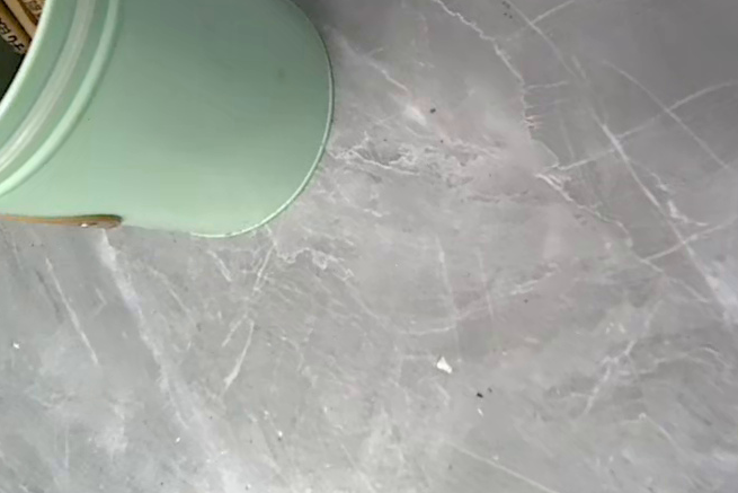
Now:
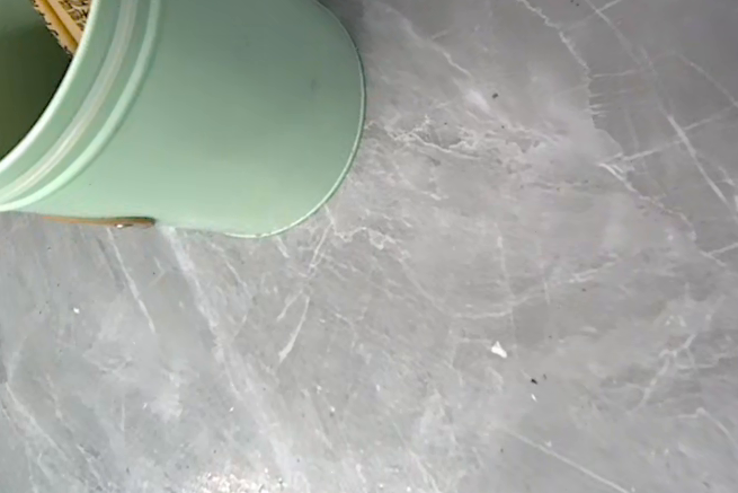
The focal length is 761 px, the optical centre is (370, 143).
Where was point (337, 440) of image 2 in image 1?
[286, 464]
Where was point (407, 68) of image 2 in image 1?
[345, 85]
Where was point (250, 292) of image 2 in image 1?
[194, 319]
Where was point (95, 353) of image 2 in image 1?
[37, 388]
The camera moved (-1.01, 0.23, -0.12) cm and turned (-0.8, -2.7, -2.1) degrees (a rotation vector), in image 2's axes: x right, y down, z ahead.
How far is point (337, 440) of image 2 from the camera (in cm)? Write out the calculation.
Same point in image 1: (286, 464)
Lens distortion: small, but non-square pixels can throw off triangulation
Depth ≈ 30.2 cm
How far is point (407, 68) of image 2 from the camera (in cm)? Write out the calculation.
Same point in image 1: (345, 85)
Lens distortion: small
Without the rotation = (345, 85) rotated by (0.8, 2.7, 2.1) degrees = (383, 74)
Parallax in x = 383 − 407 = -24 px
Pixels from centre = 383 − 370 = 13 px
Depth = (focal length × move right − pixels from centre × move ahead) ÷ parallax = (761 × (-1.01) − 13 × (-0.12)) ÷ (-24) = (-768.61 − (-1.56)) ÷ (-24) = -767.05 ÷ (-24) = 32.0 cm
